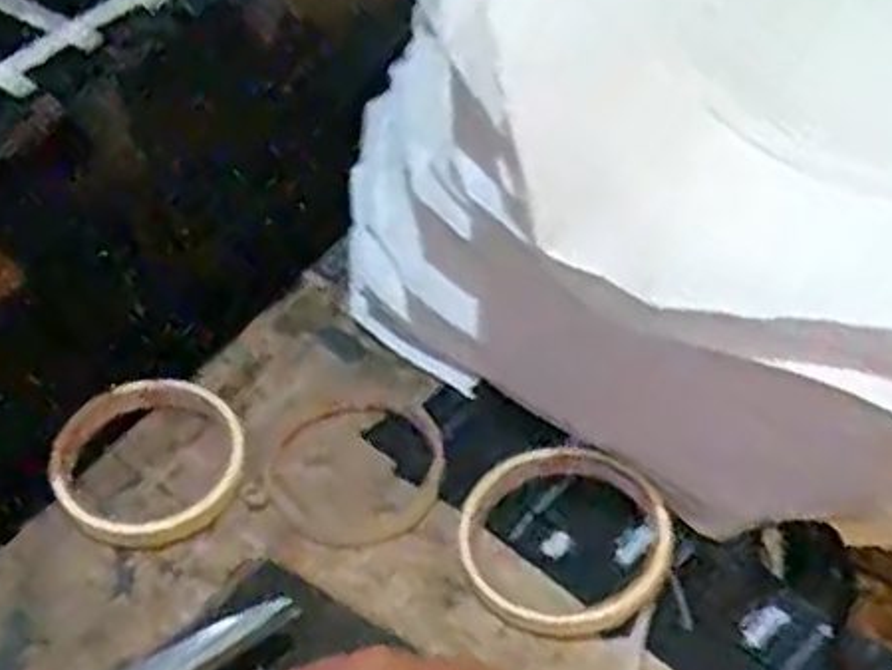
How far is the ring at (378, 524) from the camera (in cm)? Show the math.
Edges: (261, 474), (444, 473)
Physical size: about 8.4 cm
Size in pixels = sqrt((444 - 261)^2 + (474 - 473)^2) = 183 px
Focal length: about 1190 px
Distance from the camera = focal length * physical size / size in pixels = 1190 * 8.4 / 183 = 54.6 cm
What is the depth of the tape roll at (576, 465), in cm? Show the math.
Edges: (457, 543), (674, 543)
Physical size: about 9.2 cm
Size in pixels = 674 - 457 = 217 px
Distance from the camera = focal length * physical size / size in pixels = 1190 * 9.2 / 217 = 50.5 cm
